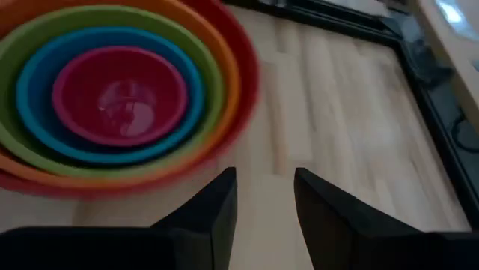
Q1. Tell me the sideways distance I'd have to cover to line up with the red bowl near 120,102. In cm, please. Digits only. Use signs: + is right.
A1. -13.7

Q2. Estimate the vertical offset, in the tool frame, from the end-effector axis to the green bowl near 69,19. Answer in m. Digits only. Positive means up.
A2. 0.079

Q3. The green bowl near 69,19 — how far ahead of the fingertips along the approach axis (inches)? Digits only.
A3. 6.3

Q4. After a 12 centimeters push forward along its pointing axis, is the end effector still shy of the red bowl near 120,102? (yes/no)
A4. yes

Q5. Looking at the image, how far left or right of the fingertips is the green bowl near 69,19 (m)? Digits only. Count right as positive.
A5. -0.177

